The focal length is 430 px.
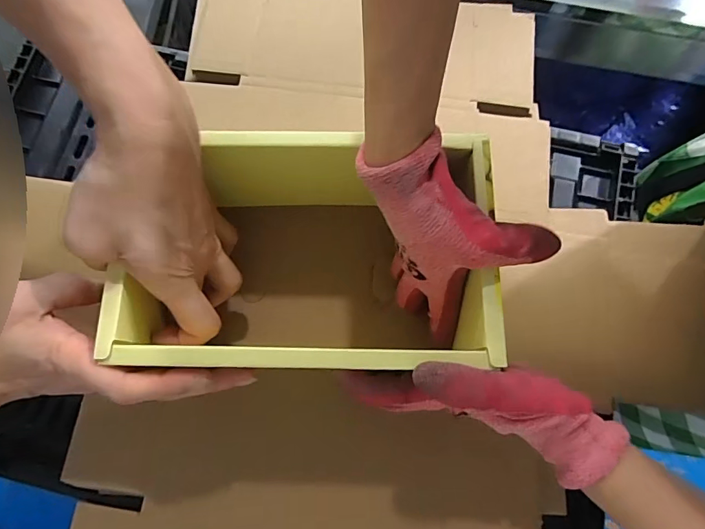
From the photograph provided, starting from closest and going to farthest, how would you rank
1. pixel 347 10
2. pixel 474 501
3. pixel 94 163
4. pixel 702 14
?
pixel 94 163, pixel 474 501, pixel 347 10, pixel 702 14

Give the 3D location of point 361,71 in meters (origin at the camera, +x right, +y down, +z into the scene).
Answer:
(0.008, -0.176, 0.393)

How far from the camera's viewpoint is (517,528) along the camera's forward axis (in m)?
0.310

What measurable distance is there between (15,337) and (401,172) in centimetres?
22.8

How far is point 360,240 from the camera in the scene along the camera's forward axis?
0.363 m

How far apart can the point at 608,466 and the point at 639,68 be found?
59.3 centimetres

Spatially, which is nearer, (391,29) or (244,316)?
(391,29)

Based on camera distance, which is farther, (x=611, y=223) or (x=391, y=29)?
(x=611, y=223)

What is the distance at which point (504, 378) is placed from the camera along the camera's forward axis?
227 millimetres

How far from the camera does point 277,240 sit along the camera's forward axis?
1.190ft

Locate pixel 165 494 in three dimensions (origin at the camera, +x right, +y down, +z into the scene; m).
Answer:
(-0.134, 0.165, 0.308)

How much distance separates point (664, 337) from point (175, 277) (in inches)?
14.39

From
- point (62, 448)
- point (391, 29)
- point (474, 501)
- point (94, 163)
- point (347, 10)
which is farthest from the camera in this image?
point (347, 10)

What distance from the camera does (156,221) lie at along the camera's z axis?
9.17 inches

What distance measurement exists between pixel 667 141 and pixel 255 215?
3.313 ft

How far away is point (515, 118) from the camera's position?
39.3 cm

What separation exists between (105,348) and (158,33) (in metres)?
1.357

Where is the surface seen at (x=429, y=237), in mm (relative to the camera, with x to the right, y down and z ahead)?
(42, -14, 232)

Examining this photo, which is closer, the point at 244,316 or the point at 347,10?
the point at 244,316

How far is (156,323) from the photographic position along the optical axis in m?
0.285

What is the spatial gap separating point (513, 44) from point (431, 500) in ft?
1.327

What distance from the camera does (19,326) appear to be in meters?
0.241

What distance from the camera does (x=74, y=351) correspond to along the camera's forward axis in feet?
0.784
